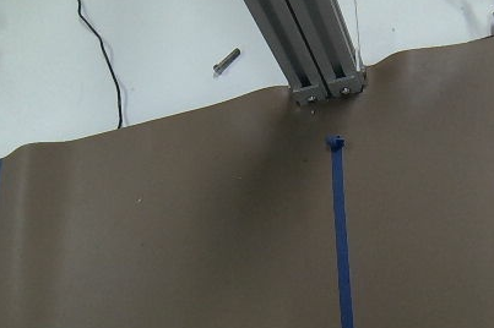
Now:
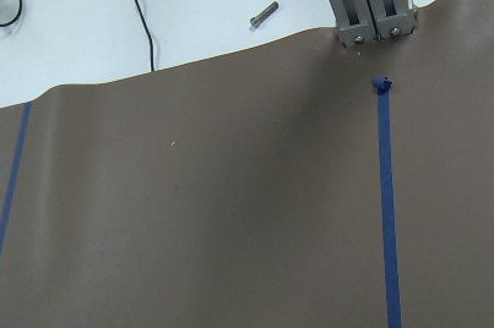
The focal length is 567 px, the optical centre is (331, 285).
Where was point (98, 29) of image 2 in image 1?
[67, 77]
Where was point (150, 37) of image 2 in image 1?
[117, 85]
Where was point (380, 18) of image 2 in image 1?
[330, 80]
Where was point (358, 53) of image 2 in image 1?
[312, 111]
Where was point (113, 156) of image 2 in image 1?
[82, 213]
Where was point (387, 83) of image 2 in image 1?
[340, 141]
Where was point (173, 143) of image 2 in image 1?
[139, 200]
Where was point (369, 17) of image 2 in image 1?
[320, 79]
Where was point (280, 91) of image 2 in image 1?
[239, 148]
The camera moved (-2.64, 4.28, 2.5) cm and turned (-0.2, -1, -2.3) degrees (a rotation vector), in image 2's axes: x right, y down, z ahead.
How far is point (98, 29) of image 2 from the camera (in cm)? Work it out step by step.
In image 1: (67, 77)
Lens distortion: small
With the camera's turn undone = (67, 77) rotated by (0.2, 1, 2.3) degrees = (87, 66)
Disparity in y = 66 - 29 = 37 px
Pixels from centre = 66 - 285 = -219 px
Depth = (focal length × move down - pixels from centre × move ahead) / disparity = (567 × 4.28 - (-219) × 2.5) / 37 = (2426.76 - (-547.5)) / 37 = 2974.26 / 37 = 80.4 cm
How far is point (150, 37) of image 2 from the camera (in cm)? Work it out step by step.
In image 1: (117, 85)
Lens distortion: small
With the camera's turn undone = (117, 85) rotated by (0.2, 1, 2.3) degrees = (136, 76)
Disparity in y = 76 - 37 = 39 px
Pixels from centre = 76 - 285 = -209 px
Depth = (focal length × move down - pixels from centre × move ahead) / disparity = (567 × 4.28 - (-209) × 2.5) / 39 = (2426.76 - (-522.5)) / 39 = 2949.26 / 39 = 75.6 cm
